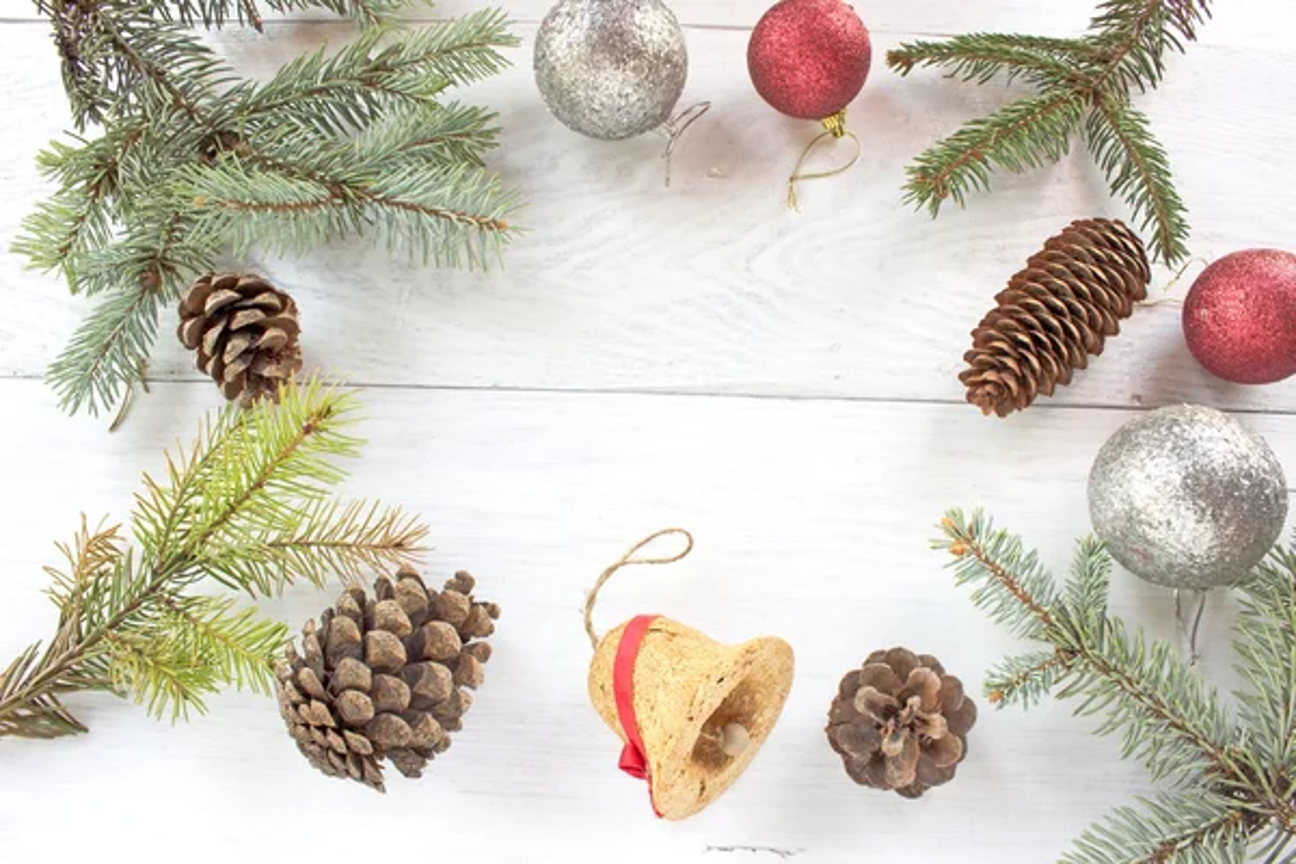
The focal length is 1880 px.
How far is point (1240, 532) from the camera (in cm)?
53.7
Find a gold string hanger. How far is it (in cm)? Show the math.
Position in the image: (828, 132)
Opposite edges: (789, 208), (845, 111)
Apparent span = √((845 - 789)² + (208 - 111)²) = 112 px
Actual span ≈ 3.6 cm
Depth = focal length · actual span / apparent span = 1880 · 3.6 / 112 = 60.4 cm
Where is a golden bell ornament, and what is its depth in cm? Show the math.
Position in the image: (683, 698)
Opposite edges: (618, 562), (726, 787)
Apparent span = √((726 - 618)² + (787 - 562)²) = 250 px
Actual span ≈ 7.1 cm
Depth = focal length · actual span / apparent span = 1880 · 7.1 / 250 = 53.4 cm
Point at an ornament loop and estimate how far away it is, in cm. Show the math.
Position in the image: (633, 562)
Opposite edges: (586, 614), (681, 528)
Apparent span = √((681 - 586)² + (614 - 528)²) = 128 px
Actual span ≈ 4.1 cm
Depth = focal length · actual span / apparent span = 1880 · 4.1 / 128 = 60.2 cm
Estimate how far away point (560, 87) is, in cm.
56.7
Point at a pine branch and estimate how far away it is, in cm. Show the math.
Position in the image: (357, 208)
Opposite edges: (180, 186), (508, 221)
Apparent span = √((508 - 180)² + (221 - 186)²) = 330 px
Actual span ≈ 9.9 cm
Depth = focal length · actual span / apparent span = 1880 · 9.9 / 330 = 56.4 cm
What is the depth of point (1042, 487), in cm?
60.1
